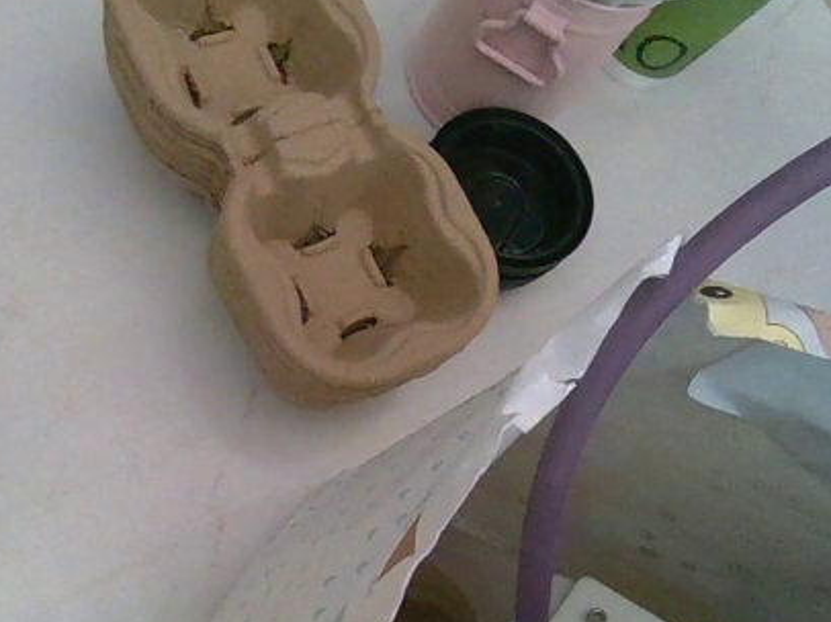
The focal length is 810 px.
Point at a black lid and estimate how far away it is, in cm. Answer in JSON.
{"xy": [525, 181], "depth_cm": 42.1}
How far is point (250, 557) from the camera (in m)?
0.36
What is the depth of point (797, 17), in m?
0.56
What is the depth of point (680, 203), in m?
0.48
